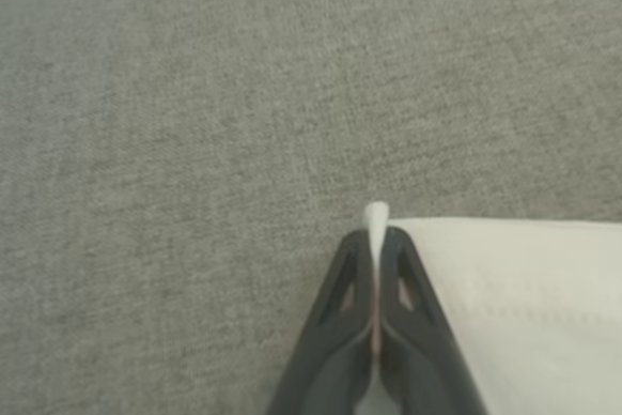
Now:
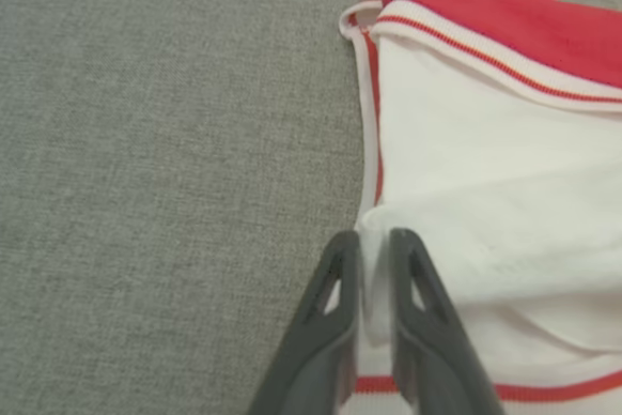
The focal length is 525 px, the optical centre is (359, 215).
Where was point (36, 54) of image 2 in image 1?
out of view
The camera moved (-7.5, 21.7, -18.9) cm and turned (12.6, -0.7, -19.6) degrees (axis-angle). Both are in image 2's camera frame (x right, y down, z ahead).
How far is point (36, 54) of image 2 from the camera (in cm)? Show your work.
Match in image 1: out of view, so can't triangulate
Estimated depth: about 18.4 cm
